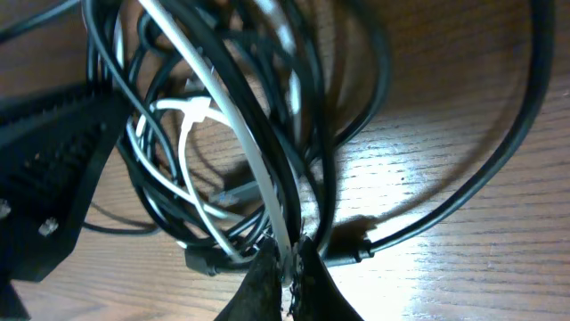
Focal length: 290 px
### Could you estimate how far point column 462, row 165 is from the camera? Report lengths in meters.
Looks like 0.108 m.

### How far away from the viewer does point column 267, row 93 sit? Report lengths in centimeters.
Somewhere near 11.9 cm.

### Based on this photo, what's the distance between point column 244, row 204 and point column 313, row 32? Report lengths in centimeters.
It comes to 8.9 cm.

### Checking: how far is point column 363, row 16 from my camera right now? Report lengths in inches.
Around 3.9 in.

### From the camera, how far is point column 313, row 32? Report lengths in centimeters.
10.6 cm from the camera.

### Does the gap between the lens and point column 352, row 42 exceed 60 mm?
Yes.

